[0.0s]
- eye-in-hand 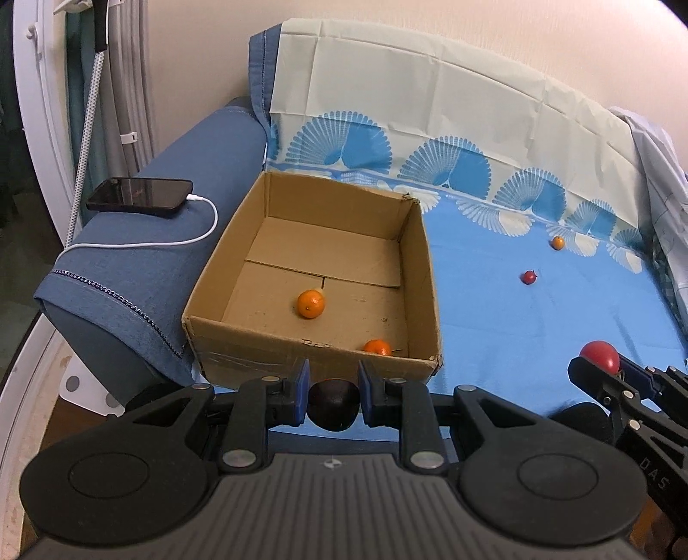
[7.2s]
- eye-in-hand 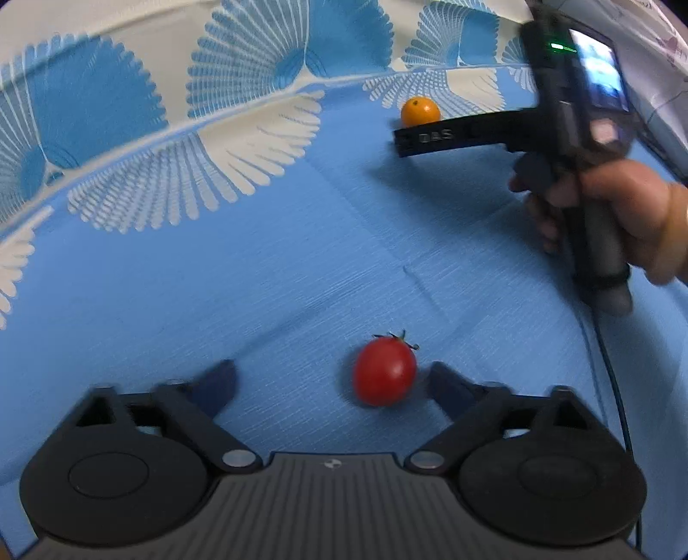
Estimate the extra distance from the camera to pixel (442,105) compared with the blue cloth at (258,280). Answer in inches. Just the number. 4.9
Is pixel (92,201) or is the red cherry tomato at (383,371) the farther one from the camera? pixel (92,201)
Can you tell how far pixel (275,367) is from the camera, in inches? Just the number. 6.0
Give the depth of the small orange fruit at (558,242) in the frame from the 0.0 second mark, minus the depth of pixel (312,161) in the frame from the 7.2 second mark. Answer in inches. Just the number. 19.6
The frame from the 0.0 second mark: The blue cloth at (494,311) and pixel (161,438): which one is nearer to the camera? pixel (161,438)
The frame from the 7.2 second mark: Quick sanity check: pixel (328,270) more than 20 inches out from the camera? No.
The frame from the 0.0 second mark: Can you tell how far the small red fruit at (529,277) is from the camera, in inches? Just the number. 24.7
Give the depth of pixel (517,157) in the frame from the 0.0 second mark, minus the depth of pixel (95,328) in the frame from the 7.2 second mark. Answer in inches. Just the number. 23.6
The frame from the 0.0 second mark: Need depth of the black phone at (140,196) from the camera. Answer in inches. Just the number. 14.8
